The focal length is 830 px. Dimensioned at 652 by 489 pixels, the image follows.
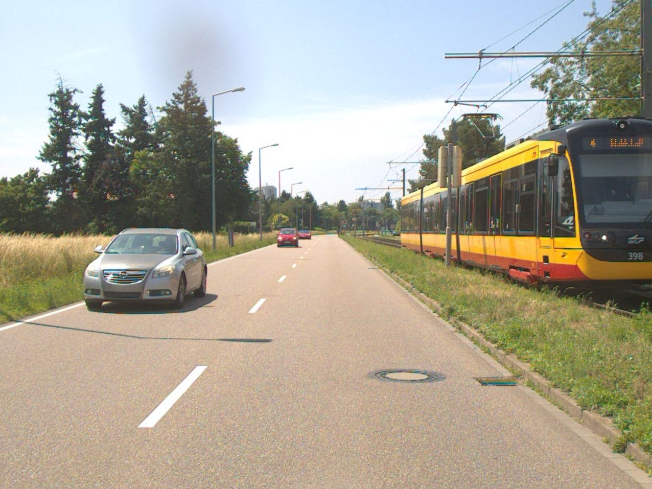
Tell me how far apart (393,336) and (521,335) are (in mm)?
2246

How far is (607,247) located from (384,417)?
10.7m

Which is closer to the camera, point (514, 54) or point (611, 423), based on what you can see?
point (611, 423)

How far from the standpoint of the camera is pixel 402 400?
761 cm

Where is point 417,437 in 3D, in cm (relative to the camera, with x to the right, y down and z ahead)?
(70, 140, 630)

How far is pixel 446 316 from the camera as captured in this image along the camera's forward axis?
14.7 m

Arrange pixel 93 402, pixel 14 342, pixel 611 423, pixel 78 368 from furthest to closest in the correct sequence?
pixel 14 342, pixel 78 368, pixel 93 402, pixel 611 423

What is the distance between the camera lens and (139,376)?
882 cm

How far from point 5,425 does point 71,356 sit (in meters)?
3.56

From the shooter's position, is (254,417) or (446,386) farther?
(446,386)

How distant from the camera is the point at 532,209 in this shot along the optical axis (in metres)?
17.8

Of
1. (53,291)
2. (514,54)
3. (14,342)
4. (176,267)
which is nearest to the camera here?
(14,342)

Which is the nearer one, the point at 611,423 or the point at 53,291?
the point at 611,423

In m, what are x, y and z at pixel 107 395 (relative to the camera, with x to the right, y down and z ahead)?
(-2.04, 1.35, 7.80)

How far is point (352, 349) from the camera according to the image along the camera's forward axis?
10.8 metres

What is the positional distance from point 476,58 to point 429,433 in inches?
989

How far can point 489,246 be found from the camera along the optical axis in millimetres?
23136

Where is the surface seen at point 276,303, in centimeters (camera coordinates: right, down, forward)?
(-104, 118, 1751)

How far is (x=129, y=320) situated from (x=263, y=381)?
624cm

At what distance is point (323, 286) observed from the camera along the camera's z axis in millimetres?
22461

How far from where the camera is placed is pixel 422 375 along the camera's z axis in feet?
29.4

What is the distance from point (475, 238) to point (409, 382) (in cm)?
1699

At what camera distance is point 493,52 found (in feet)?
97.7
